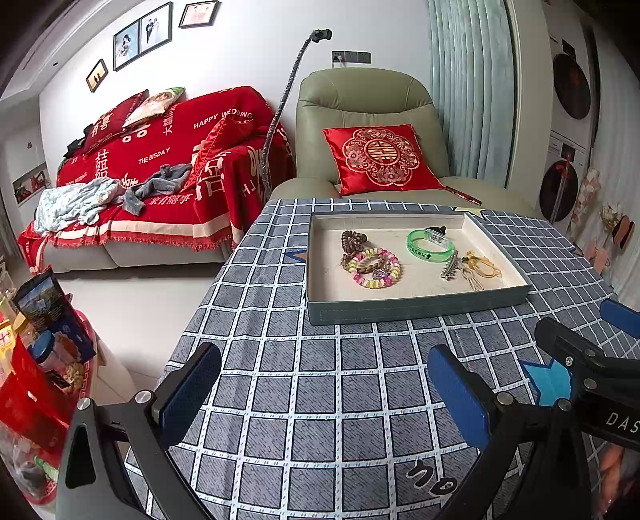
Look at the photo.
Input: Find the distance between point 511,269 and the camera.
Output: 28.3 cm
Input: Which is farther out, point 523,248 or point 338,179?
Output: Point 338,179
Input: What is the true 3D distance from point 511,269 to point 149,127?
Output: 199.7 cm
